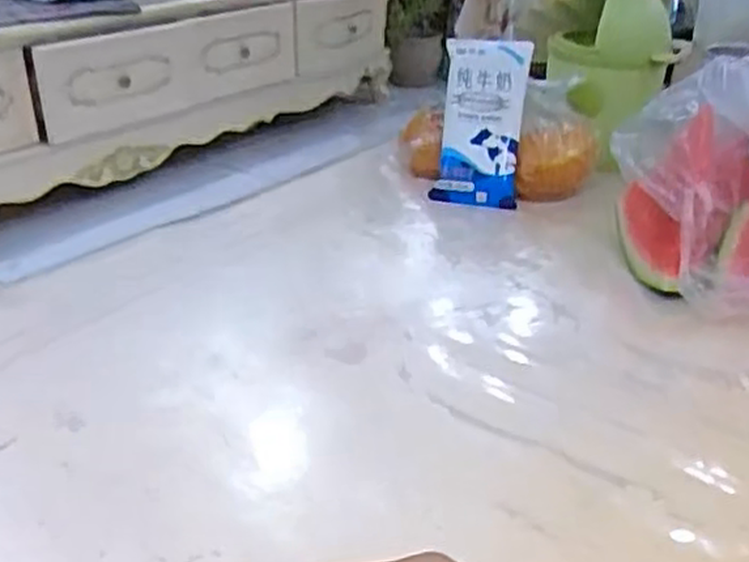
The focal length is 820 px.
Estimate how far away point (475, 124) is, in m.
0.826
